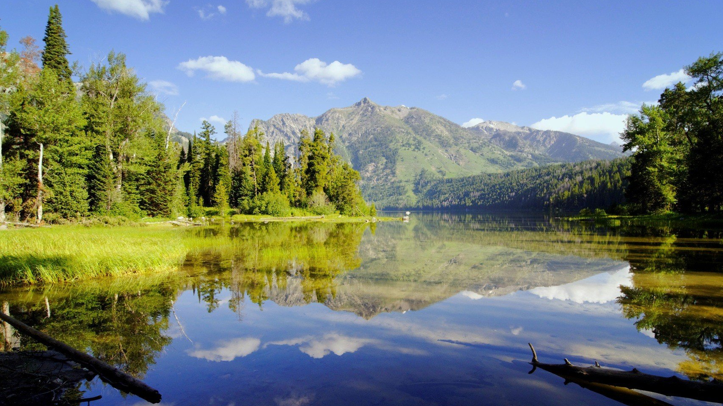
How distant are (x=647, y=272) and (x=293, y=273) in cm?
1544

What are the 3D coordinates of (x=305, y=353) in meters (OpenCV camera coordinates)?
(-1.23, 3.33, 8.48)

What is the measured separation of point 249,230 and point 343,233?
10.4m

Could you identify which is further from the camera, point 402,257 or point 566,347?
point 402,257

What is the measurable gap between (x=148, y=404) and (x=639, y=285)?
51.3 ft

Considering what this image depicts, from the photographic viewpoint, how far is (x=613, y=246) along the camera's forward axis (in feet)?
83.5

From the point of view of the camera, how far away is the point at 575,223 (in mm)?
56586

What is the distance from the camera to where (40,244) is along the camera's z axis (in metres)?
17.1

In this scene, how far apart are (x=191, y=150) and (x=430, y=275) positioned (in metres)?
65.9

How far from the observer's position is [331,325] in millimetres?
10535

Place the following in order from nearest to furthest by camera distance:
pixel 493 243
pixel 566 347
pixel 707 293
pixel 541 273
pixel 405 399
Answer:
1. pixel 405 399
2. pixel 566 347
3. pixel 707 293
4. pixel 541 273
5. pixel 493 243

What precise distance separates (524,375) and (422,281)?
9113 mm

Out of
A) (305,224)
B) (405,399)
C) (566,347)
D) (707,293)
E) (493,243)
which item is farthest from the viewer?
(305,224)

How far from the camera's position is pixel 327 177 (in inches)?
2935

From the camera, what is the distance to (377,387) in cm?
660

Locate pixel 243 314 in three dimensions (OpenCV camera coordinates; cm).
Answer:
(-358, 339, 1165)

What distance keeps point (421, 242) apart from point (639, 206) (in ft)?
131

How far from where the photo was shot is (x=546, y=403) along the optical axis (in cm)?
581

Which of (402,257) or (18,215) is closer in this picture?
(402,257)

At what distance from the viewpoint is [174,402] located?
6333 millimetres

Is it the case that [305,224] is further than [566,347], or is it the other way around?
[305,224]

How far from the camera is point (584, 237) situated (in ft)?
108

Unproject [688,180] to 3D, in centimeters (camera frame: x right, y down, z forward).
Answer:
(3186, -218, 3598)
